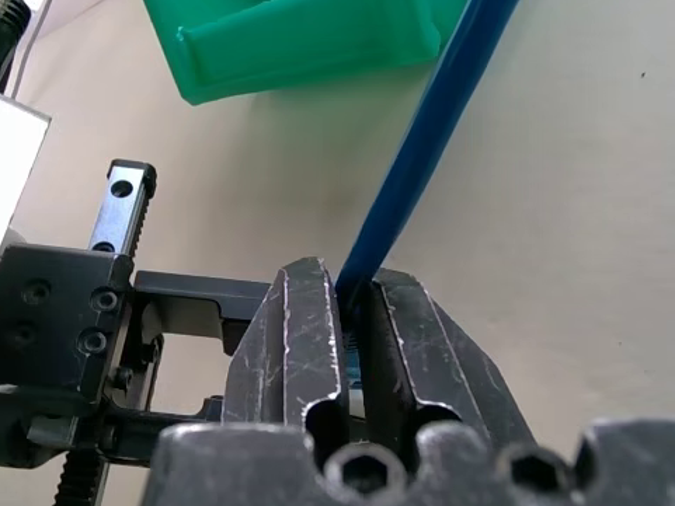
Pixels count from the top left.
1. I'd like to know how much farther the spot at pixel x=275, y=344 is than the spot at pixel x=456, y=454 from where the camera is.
About 2.5 cm.
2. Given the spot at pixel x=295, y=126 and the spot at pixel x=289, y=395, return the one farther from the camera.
The spot at pixel x=295, y=126.
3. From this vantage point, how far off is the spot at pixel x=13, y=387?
About 10.2 cm.
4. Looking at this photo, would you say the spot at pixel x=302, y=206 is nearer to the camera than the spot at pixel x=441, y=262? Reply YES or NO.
NO.
